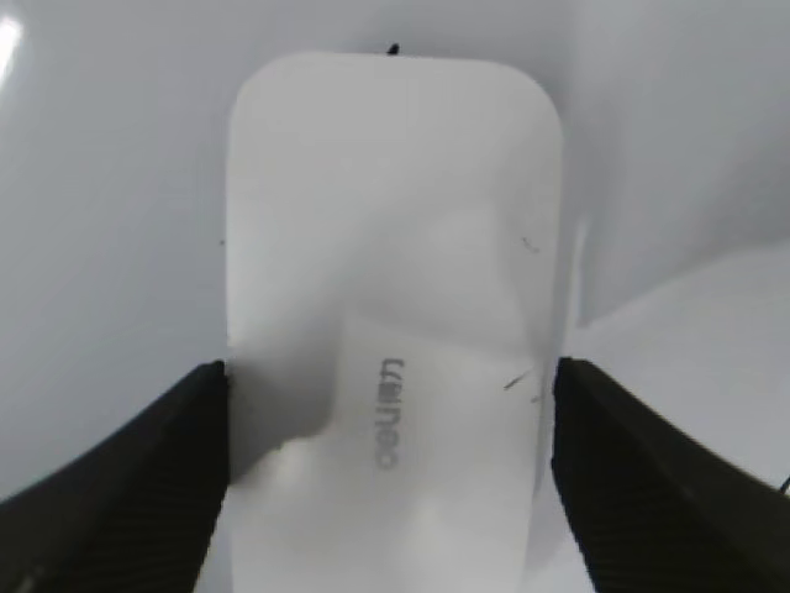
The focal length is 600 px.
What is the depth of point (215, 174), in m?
0.137
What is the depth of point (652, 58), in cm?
13.4
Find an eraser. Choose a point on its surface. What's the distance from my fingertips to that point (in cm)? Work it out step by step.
Where the fingertips would meet: pixel (392, 401), depth ~ 12.1 cm
Eraser: pixel (389, 247), depth ~ 11.0 cm
Forward = object depth - fingertip depth = 11.0 - 12.1 = -1.1 cm
Right of the fingertips ~ 0.0 cm
Down from the fingertips ~ -3.0 cm
Straight-line distance = sqrt(forward**2 + right**2 + down**2) = sqrt((-1.1)**2 + 0.0**2 + (-3.0)**2) = 3.2 cm
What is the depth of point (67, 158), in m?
0.136
